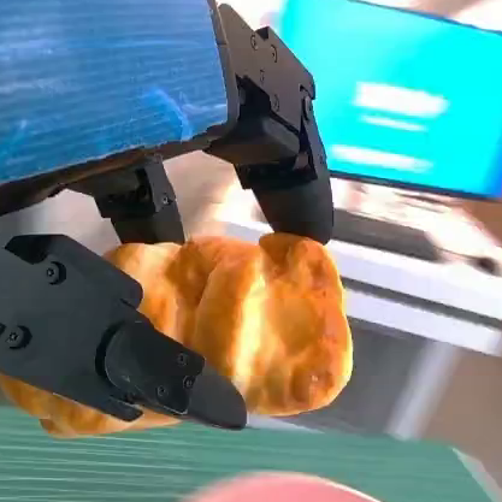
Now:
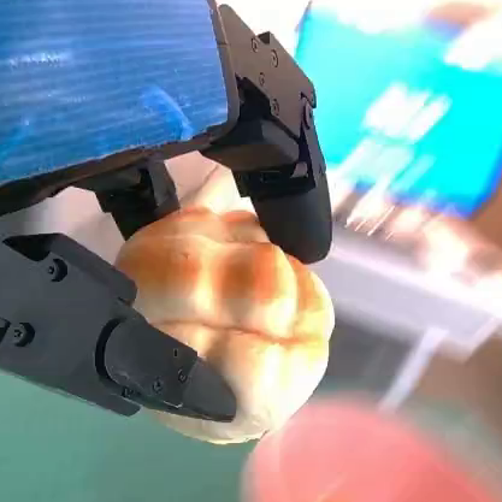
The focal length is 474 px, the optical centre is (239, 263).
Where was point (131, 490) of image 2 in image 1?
out of view
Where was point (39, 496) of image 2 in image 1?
out of view
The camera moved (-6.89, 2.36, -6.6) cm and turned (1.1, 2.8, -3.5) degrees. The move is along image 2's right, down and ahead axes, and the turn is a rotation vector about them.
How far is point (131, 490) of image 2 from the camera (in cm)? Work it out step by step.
Same point in image 1: out of view, so can't triangulate
Depth by eye ≈ 36.7 cm
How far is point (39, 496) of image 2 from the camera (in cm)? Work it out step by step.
Same point in image 1: out of view, so can't triangulate
Depth by eye ≈ 33.3 cm
